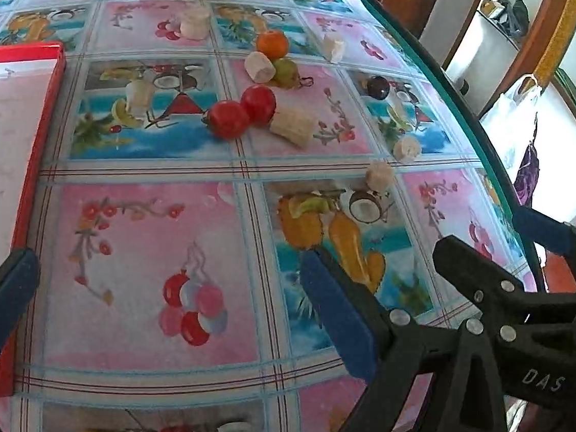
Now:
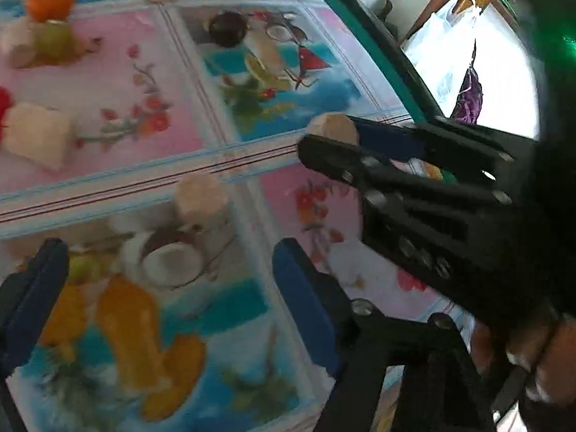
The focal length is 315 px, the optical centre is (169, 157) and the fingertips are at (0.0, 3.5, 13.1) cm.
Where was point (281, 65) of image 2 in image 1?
[406, 116]
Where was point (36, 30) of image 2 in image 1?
[274, 62]
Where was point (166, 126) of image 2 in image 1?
[353, 137]
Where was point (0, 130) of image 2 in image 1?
[272, 115]
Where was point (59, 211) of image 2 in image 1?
[304, 171]
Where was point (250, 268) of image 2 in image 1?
[402, 221]
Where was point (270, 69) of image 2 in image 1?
[400, 117]
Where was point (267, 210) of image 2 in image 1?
[407, 193]
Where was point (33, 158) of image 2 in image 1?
[290, 138]
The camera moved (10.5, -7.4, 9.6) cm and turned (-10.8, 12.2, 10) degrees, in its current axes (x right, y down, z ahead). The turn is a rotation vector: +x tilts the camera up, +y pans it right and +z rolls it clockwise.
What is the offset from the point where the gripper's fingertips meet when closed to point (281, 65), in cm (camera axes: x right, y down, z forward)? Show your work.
In image 1: (406, 116)
Lens distortion: too large to triangulate
Estimated depth ≈ 21.4 cm
Right of the camera ≈ 8.2 cm
Down from the camera ≈ -6.8 cm
Offset = (right, down, depth) - fingertips = (8.2, -6.8, 21.4) - (0.0, 3.5, 13.1) = (8.2, -10.3, 8.3) cm
Between the fingers? no
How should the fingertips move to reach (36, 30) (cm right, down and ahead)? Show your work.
In image 1: (274, 62)
Lens distortion: too large to triangulate
Estimated depth ≈ 17.6 cm
Right of the camera ≈ -8.5 cm
Down from the camera ≈ -8.1 cm
Offset = (right, down, depth) - fingertips = (-8.5, -8.1, 17.6) - (0.0, 3.5, 13.1) = (-8.5, -11.6, 4.5) cm
Between the fingers? no
